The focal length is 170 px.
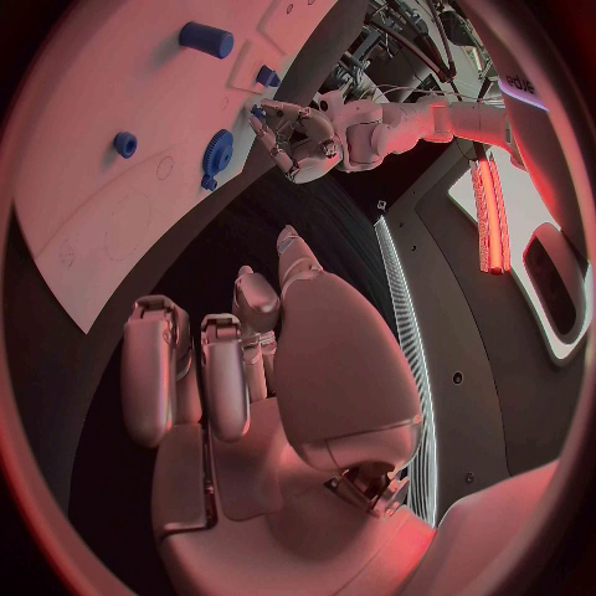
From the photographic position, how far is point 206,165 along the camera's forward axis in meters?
0.19

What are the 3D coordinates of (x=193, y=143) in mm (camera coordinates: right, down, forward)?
(-117, -145, 143)

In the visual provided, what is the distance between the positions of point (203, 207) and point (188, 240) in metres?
0.06

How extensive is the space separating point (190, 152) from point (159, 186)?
51mm

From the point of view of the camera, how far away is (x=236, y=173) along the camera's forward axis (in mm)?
325

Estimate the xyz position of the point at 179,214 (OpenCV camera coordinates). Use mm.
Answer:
(-171, -100, 205)

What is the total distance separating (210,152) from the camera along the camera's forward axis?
17.6 cm

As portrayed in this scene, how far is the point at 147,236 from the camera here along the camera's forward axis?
156 mm

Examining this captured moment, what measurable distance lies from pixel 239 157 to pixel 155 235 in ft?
0.69

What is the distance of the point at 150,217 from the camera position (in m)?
0.15

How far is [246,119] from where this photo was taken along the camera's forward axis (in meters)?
0.21

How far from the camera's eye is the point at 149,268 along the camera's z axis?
0.21 m

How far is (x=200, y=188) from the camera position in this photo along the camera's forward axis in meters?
0.22

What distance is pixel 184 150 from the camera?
0.452 ft

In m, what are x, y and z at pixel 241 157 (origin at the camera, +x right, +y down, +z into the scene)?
(-0.109, -0.237, 0.296)
